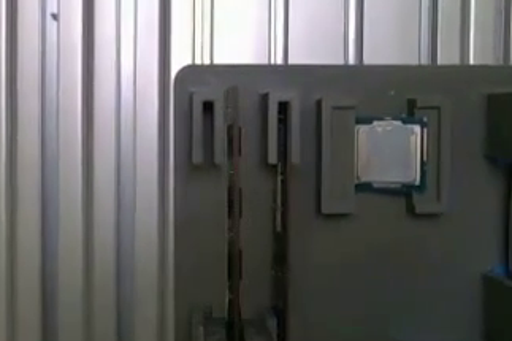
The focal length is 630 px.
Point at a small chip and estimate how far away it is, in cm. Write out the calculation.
Pixel: (389, 143)
Edge pixels: (389, 119), (389, 189)
Size in the image = 189 − 119 = 70 px
Actual size ≈ 3.5 cm
Depth = focal length × actual size / size in the image = 630 × 3.5 / 70 = 31.5 cm
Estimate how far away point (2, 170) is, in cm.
32.4
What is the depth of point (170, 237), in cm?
32.2
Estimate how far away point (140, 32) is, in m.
0.323
